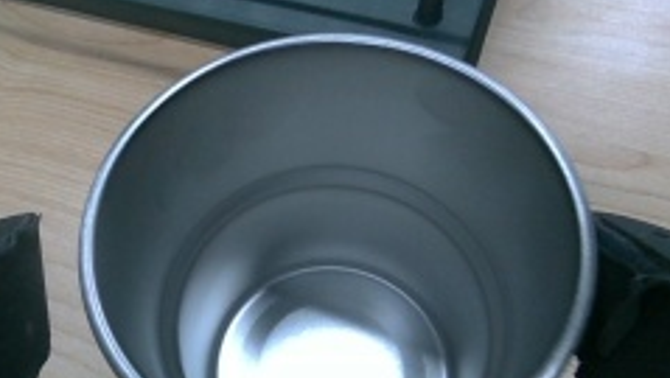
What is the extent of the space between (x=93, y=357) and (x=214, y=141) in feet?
0.326

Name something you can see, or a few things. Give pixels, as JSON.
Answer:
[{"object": "shiny steel cup", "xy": [335, 289]}]

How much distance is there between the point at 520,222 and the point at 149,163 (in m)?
0.058

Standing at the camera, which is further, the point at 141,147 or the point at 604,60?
the point at 604,60

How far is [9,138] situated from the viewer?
0.694 ft

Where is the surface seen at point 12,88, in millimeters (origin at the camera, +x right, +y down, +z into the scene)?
(-127, -40, 226)

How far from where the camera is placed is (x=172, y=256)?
10.5 cm

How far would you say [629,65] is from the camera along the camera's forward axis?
0.225m

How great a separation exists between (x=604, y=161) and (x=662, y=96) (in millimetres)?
35

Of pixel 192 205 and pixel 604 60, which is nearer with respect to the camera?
pixel 192 205

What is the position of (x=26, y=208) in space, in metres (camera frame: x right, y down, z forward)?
(-0.105, 0.007, 0.195)

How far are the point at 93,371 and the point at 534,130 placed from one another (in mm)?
135

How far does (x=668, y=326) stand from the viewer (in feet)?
0.252

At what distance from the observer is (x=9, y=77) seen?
22.9 cm

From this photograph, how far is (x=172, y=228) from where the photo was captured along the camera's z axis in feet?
0.336

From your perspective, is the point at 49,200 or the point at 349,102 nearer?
the point at 349,102

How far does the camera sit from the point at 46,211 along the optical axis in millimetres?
194

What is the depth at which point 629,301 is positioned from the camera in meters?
0.080
